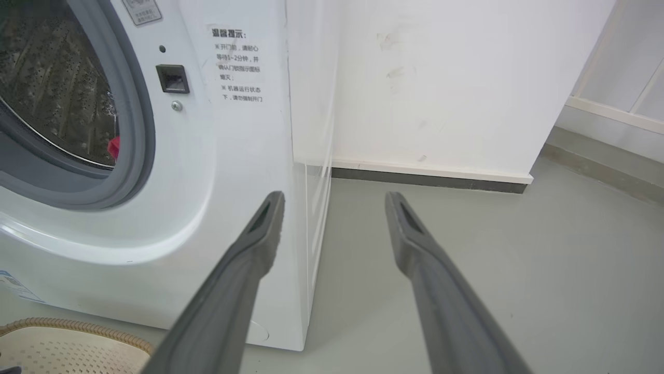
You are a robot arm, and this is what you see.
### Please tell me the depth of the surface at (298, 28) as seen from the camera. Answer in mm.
196 mm

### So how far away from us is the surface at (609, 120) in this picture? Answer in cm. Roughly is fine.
110 cm

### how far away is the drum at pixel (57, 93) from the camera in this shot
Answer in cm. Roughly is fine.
47 cm

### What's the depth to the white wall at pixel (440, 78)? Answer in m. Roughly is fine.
0.73 m

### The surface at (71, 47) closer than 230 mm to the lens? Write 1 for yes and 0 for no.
0

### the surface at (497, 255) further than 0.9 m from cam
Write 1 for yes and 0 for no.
0

